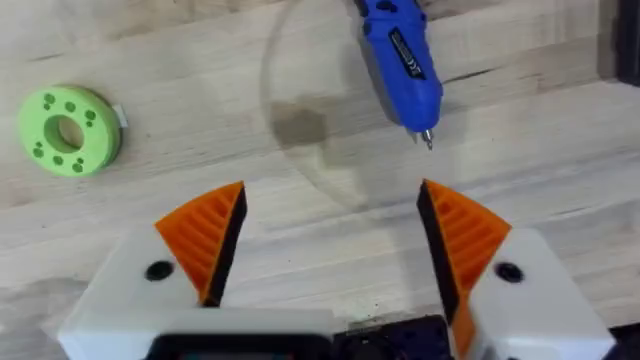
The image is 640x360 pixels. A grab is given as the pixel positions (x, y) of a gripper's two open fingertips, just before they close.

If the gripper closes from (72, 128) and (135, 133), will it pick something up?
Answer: Yes

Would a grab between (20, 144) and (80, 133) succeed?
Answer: Yes

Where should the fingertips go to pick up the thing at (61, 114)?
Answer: [[48, 76], [74, 127]]

